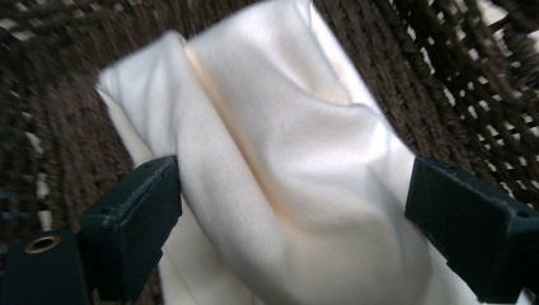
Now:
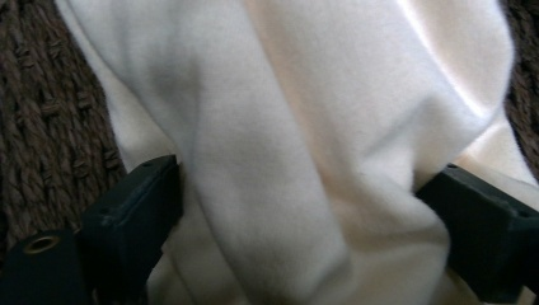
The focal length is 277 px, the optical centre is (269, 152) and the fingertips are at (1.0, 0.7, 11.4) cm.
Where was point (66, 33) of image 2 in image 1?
[110, 128]
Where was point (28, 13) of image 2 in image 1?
[86, 117]
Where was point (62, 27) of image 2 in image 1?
[108, 124]
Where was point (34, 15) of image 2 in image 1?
[90, 118]
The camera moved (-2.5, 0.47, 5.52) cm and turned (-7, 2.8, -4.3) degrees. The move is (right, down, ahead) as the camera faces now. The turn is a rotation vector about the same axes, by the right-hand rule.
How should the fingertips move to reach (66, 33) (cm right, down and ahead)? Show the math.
In image 1: (110, 128)
Lens distortion: small
With the camera's turn undone = (110, 128) rotated by (7, -2.8, 4.3) degrees = (91, 79)
Parallax in y = 79 - 33 = 46 px
Pixels from centre = 79 - 152 = -73 px
Depth = (focal length * move down - pixels from centre * move ahead) / parallax = (277 * 0.47 - (-73) * 5.52) / 46 = (130.19 - (-402.96)) / 46 = 533.15 / 46 = 11.6 cm
Right of the camera ≈ -8.6 cm
Down from the camera ≈ -5.1 cm
Offset = (right, down, depth) - fingertips = (-8.6, -5.1, 11.6) - (1.0, 0.7, 11.4) = (-9.6, -5.8, 0.2) cm
Between the fingers? no
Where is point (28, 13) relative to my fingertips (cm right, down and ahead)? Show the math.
In image 1: (86, 117)
Lens distortion: small
With the camera's turn undone = (86, 117) rotated by (7, -2.8, 4.3) degrees = (65, 65)
Parallax in y = 65 - 13 = 52 px
Pixels from centre = 65 - 152 = -87 px
Depth = (focal length * move down - pixels from centre * move ahead) / parallax = (277 * 0.47 - (-87) * 5.52) / 52 = (130.19 - (-480.24)) / 52 = 610.43 / 52 = 11.7 cm
Right of the camera = (x - centre x) * depth / focal length = (28 - 269) * 11.7 / 277 = -10.2 cm
Down from the camera = (y - centre y) * depth / focal length = (13 - 152) * 11.7 / 277 = -5.9 cm
Offset = (right, down, depth) - fingertips = (-10.2, -5.9, 11.7) - (1.0, 0.7, 11.4) = (-11.2, -6.6, 0.3) cm
Between the fingers? no
